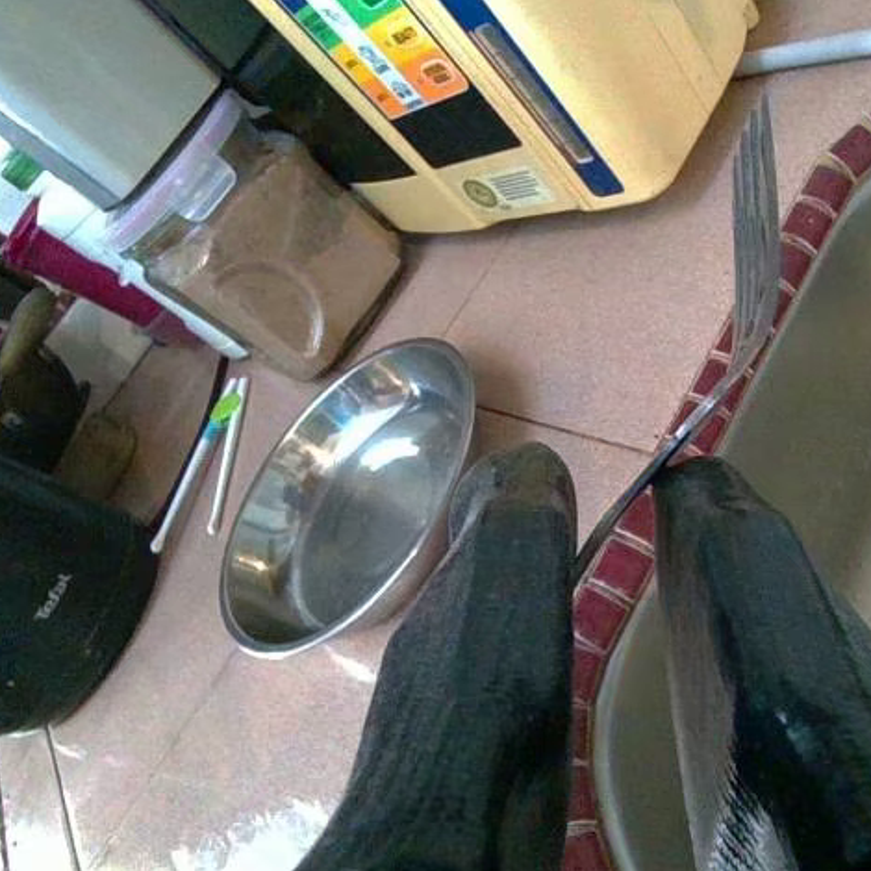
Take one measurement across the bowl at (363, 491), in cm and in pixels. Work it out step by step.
Actual size ~ 15.7 cm
Edge pixels: (255, 654), (457, 351)
Size in the image = sqrt((457 - 255)**2 + (654 - 351)**2) = 364 px
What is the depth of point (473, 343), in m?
0.391
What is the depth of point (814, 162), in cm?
30.2
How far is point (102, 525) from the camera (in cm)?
46.9
